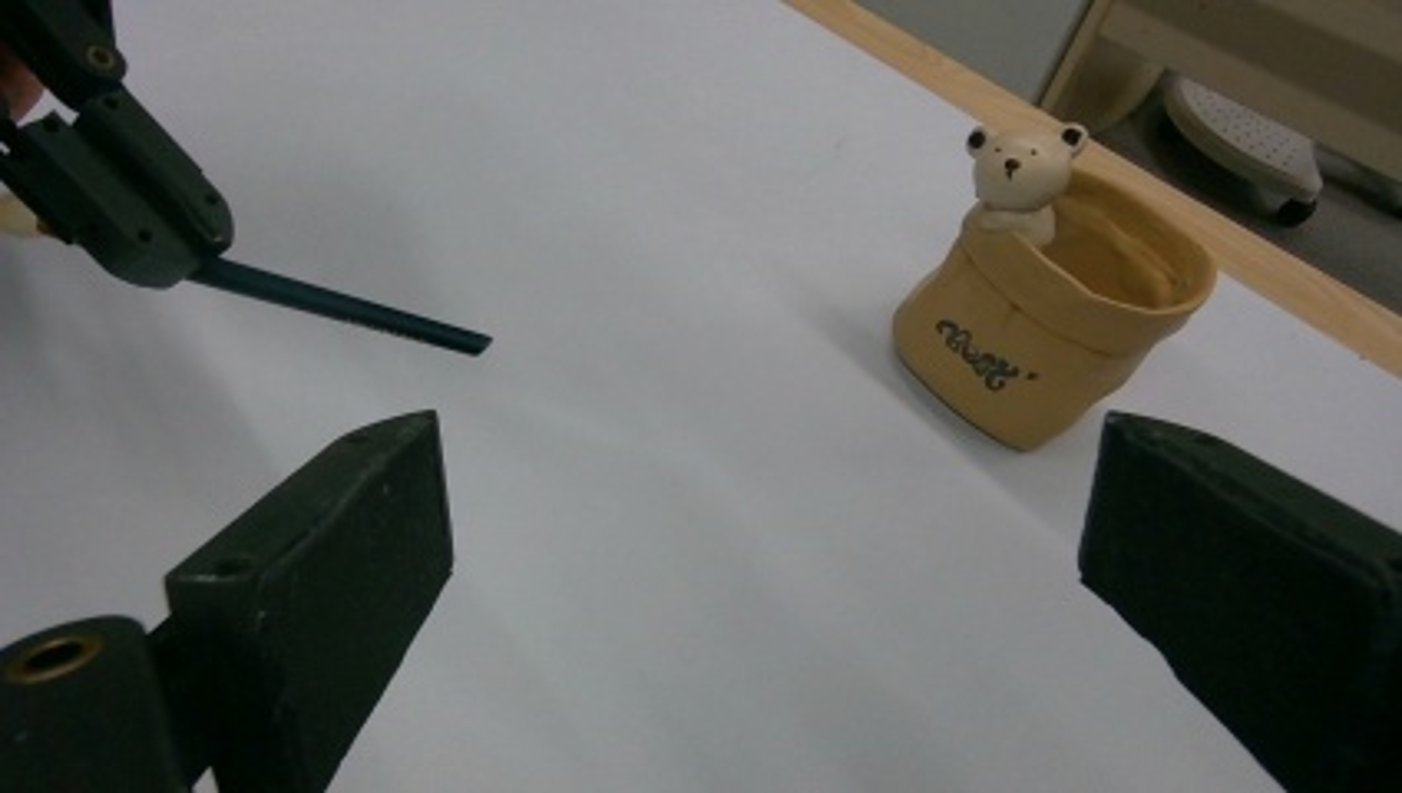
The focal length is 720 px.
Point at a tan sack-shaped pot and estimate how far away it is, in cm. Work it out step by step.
Pixel: (1030, 322)
Edge pixels: (957, 412), (1135, 199)
Span in the image = √((1135 − 957)² + (412 − 199)²) = 278 px
Real span ≈ 9.6 cm
Depth = focal length × real span ÷ span in the image = 720 × 9.6 ÷ 278 = 24.9 cm
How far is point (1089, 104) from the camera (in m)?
1.50
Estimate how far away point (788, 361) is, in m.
0.28
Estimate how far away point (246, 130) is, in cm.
33.1
